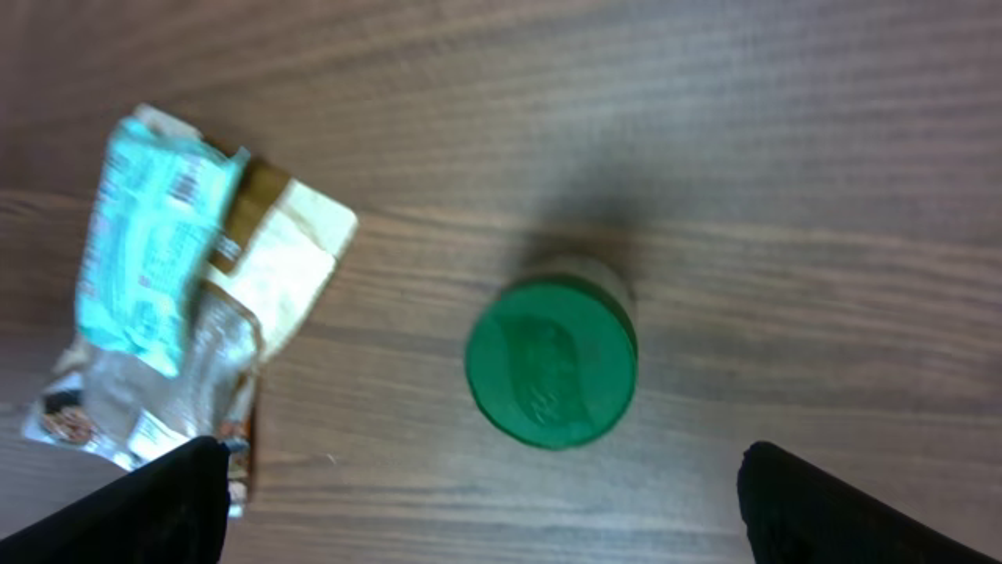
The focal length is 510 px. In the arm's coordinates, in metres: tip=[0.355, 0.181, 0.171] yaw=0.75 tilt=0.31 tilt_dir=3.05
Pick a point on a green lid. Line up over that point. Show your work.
Green lid: at (551, 347)
Going straight down, the gripper lands at: (551, 325)
Gap right in the picture ≈ 0.000 m
Gap up in the picture ≈ -0.008 m
Picture right, in the arm's axes = (cos(yaw), sin(yaw)) = (cos(0.75), sin(0.75)) = (0.732, 0.682)
Picture up, in the arm's axes = (-sin(yaw), cos(yaw)) = (-0.682, 0.732)
Move = gap right × picture right + gap up × picture up = 0.000 × (0.732, 0.682) + (-0.008) × (-0.682, 0.732) = (0.005, -0.006) m
New position = tip + move = (0.355, 0.181) + (0.005, -0.006) = (0.360, 0.175) m
Distance to move = √(0.005² + (-0.006)²) = 0.008 m
Lined up to begin with (within 0.02 m)? 0.008 < 0.02, so yes
